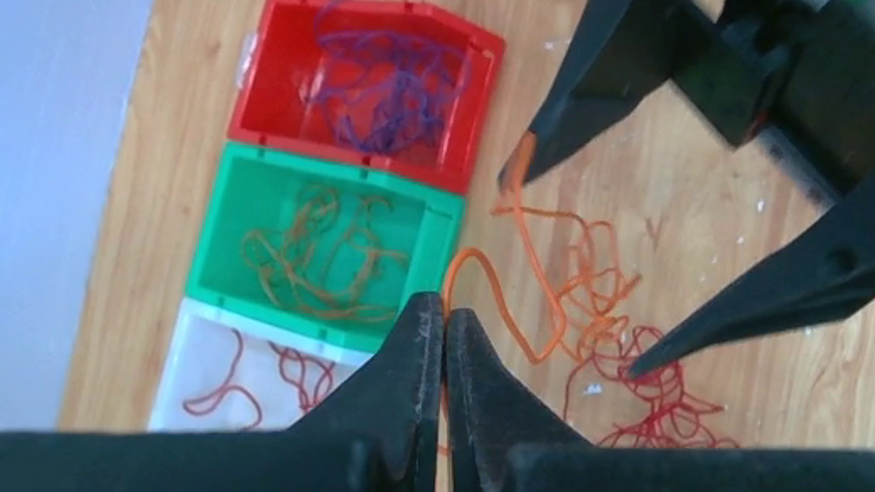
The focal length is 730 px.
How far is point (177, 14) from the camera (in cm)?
68.8
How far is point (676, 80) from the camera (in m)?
0.27
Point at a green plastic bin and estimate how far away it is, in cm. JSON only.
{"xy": [268, 181], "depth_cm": 57.1}
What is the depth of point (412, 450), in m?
0.08
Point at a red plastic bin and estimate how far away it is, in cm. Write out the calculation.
Position in the image: (273, 127)
Opposite edges: (253, 53), (486, 109)
Size in pixels = sqrt((486 - 253)^2 + (109 - 53)^2) = 240 px
Real size ≈ 18.2 cm
Distance from the camera = focal length * real size / size in pixels = 730 * 18.2 / 240 = 55.4 cm
